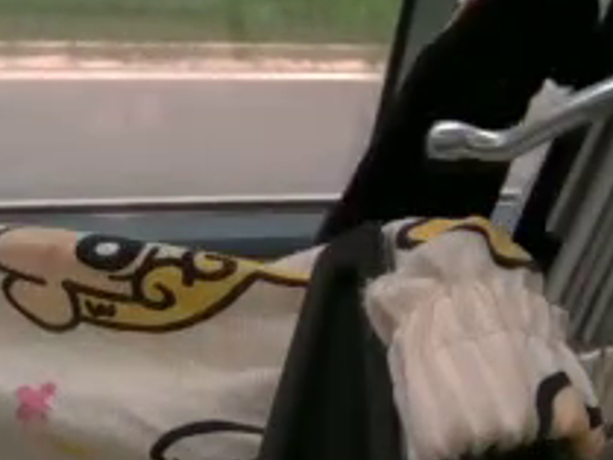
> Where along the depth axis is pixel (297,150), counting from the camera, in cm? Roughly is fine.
It's 175cm away.
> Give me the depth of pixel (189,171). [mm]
1740mm or so.
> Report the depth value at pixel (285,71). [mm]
I'd say 1621mm.
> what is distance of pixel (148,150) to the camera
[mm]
Pixel (148,150) sits about 1691mm away.
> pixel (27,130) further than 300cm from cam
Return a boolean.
false
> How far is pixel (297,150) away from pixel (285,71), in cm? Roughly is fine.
Somewhere around 18cm.
